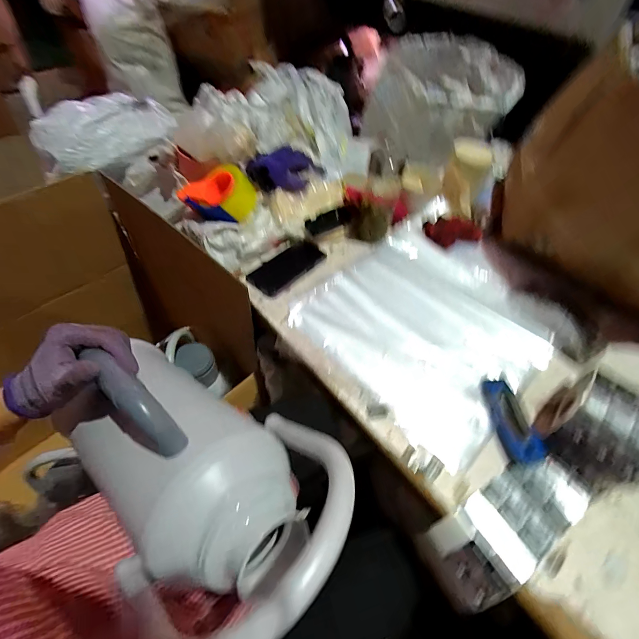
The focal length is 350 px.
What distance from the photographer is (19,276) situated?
2.947 feet

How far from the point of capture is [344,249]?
773 mm

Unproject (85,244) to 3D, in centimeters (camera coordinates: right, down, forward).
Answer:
(-57.2, -18.2, 87.6)

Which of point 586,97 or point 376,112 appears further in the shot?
point 376,112

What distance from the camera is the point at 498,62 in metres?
1.077

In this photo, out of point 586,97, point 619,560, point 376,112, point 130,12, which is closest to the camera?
point 619,560

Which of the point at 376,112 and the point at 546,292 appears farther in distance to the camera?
the point at 376,112

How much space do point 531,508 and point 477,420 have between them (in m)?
0.131

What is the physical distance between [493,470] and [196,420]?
0.419 metres

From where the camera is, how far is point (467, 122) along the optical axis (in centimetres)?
105.1

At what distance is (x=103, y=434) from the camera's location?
0.378m

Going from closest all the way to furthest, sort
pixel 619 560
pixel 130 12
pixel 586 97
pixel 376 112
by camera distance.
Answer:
pixel 619 560 → pixel 586 97 → pixel 376 112 → pixel 130 12

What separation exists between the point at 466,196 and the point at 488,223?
0.082 m

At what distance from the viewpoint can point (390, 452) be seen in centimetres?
51.5

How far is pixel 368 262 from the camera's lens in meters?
0.744

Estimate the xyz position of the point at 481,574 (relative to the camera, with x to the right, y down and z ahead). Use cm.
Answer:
(20.8, 32.7, 43.1)

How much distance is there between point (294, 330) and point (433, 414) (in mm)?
276

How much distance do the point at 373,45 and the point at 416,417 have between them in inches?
103.24

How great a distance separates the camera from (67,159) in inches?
37.77

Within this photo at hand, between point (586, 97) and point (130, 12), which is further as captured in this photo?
point (130, 12)

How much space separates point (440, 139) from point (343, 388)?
2.744ft

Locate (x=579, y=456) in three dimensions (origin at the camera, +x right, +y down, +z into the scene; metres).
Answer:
(0.366, 0.194, 0.474)

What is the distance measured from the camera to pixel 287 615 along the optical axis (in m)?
0.196
